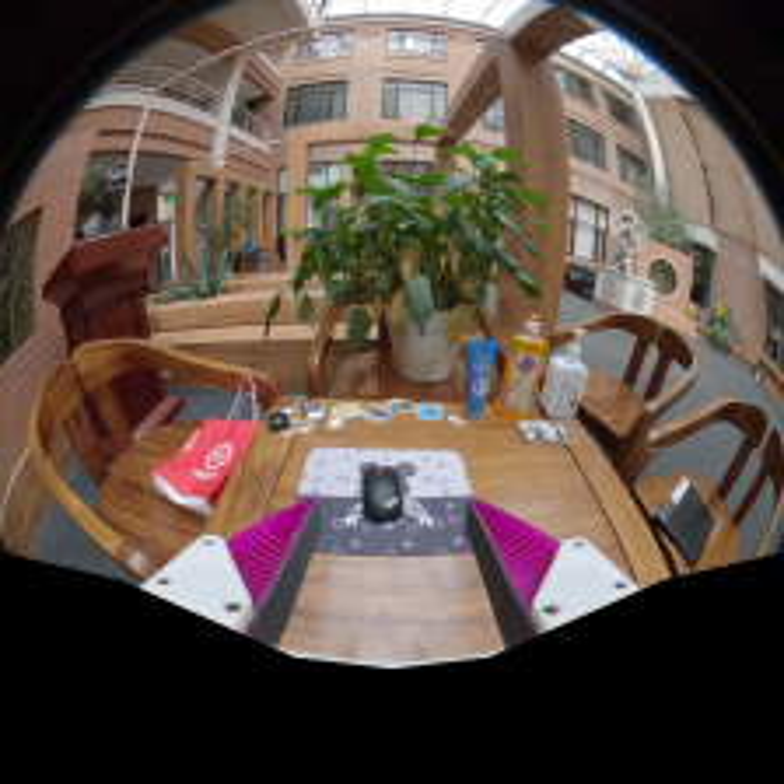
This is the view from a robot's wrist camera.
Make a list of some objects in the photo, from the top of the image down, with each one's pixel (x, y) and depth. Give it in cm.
- blue tube: [481, 351]; 56.0 cm
- orange liquid bottle: [526, 351]; 54.2 cm
- wooden chair: [369, 372]; 116.8 cm
- white pump bottle: [565, 376]; 56.4 cm
- wooden chair: [614, 411]; 95.8 cm
- sticker: [428, 411]; 63.3 cm
- sticker: [344, 411]; 62.0 cm
- sticker: [376, 414]; 61.3 cm
- red paper bag: [197, 474]; 59.4 cm
- gray mouse pad: [435, 484]; 44.8 cm
- black computer mouse: [383, 498]; 38.6 cm

